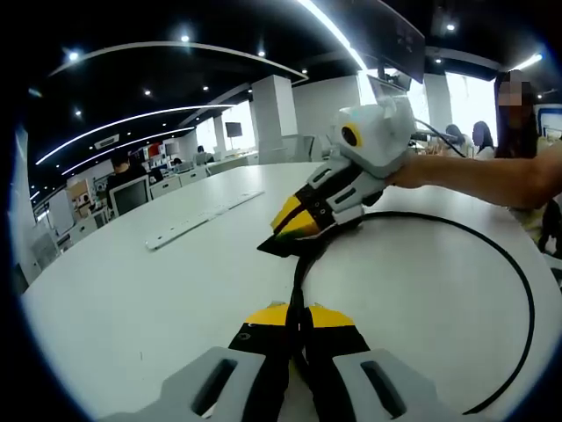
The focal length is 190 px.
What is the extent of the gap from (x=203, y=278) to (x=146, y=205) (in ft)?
2.250

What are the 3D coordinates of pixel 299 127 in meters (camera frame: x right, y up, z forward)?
(0.129, 2.387, 4.572)

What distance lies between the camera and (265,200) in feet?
1.267

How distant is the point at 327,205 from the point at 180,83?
14.431 feet

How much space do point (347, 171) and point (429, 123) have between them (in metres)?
4.598

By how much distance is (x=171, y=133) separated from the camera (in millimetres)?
5197

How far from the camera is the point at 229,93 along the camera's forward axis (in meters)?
3.981

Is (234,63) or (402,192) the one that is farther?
(234,63)

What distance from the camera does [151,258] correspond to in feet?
0.706

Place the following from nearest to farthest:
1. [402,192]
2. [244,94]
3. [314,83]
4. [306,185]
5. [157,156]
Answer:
[306,185]
[402,192]
[314,83]
[244,94]
[157,156]

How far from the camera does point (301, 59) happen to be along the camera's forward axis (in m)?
2.809

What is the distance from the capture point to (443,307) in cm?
9.4

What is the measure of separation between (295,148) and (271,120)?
2.387 meters

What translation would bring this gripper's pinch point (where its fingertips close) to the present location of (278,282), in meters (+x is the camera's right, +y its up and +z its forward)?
(-0.012, -0.008, 0.034)

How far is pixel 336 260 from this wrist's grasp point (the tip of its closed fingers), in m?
0.068

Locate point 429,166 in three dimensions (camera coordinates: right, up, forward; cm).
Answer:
(17.9, 6.7, 19.3)

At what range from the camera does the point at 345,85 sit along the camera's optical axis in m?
3.613

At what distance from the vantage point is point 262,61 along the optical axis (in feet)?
8.025

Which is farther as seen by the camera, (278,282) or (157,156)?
(157,156)

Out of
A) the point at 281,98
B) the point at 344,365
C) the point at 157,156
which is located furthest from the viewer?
the point at 157,156

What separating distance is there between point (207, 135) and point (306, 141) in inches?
200.79

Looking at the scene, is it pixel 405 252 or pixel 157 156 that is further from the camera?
pixel 157 156

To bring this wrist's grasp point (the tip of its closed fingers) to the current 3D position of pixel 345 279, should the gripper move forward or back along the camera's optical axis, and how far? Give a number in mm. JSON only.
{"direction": "forward", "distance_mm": 26}

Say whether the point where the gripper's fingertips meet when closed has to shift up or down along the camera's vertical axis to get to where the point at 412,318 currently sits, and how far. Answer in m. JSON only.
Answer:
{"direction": "down", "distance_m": 0.021}

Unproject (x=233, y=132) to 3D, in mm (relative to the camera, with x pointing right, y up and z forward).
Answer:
(-1234, 1692, 3286)

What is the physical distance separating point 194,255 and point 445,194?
0.453 meters

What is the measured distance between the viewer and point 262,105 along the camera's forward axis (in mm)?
3667
